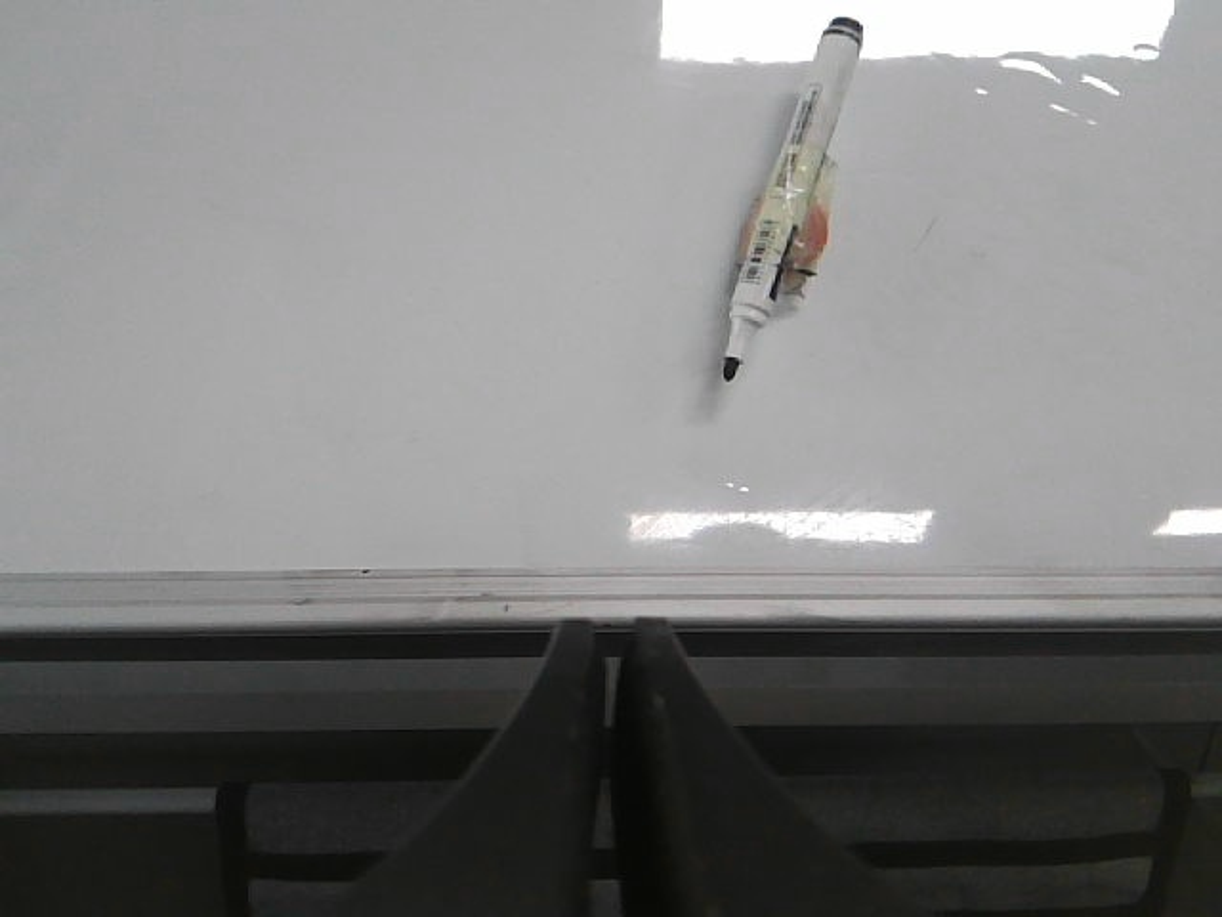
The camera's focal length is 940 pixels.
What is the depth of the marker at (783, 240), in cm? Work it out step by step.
Actual size ≈ 12.9 cm
Opposite edges: (729, 378), (860, 48)
Size in pixels = sqrt((860 - 729)^2 + (378 - 48)^2) = 355 px
Distance = focal length * actual size / size in pixels = 940 * 12.9 / 355 = 34.2 cm
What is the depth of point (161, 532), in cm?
31.6
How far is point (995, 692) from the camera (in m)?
0.352
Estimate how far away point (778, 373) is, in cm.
34.0
